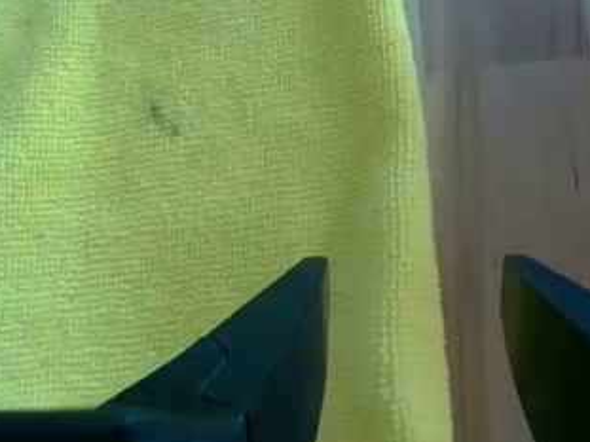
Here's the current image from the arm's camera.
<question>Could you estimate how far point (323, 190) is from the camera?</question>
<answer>about 15.6 cm</answer>
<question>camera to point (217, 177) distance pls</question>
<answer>about 16.4 cm</answer>
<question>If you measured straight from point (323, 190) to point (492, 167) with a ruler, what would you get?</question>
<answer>about 4.4 cm</answer>
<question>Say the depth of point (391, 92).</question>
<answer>about 15.2 cm</answer>
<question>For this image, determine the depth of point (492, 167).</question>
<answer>about 15.6 cm</answer>
